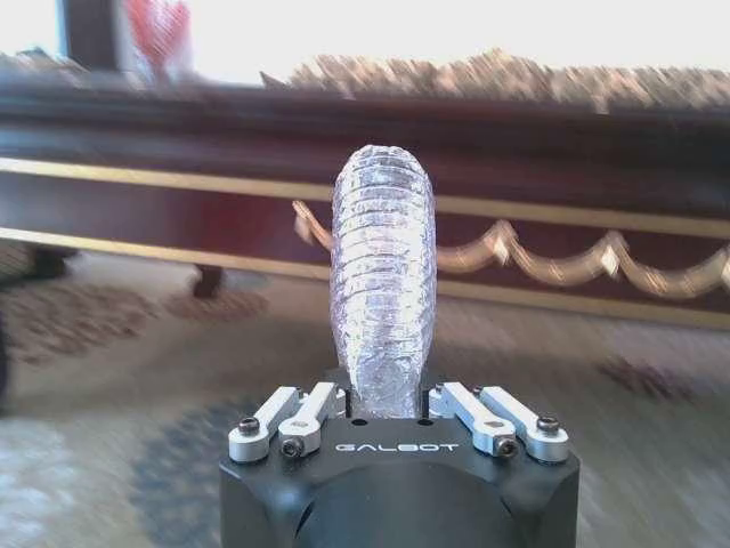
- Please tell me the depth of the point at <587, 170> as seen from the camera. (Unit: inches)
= 17.8
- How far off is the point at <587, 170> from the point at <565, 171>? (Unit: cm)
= 2.2
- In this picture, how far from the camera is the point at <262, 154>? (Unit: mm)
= 507
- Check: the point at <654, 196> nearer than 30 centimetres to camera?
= no
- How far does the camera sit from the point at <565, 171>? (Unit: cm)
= 45.6
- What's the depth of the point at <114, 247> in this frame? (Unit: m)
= 0.585
